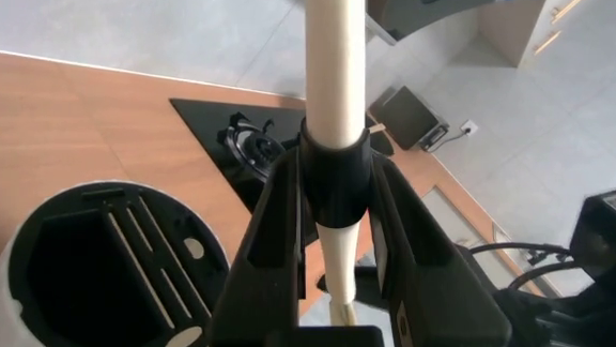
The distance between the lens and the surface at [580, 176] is 69.7 inches.
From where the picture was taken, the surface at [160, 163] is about 23.3 inches away.
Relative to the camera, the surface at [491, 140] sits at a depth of 75.7 inches.
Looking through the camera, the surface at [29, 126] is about 18.0 inches away.
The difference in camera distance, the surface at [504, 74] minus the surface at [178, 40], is 44.9 inches.
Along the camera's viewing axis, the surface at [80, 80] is 22.9 inches out.
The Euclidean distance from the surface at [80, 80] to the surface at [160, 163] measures 7.6 inches.
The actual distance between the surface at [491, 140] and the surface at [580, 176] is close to 18.1 inches.
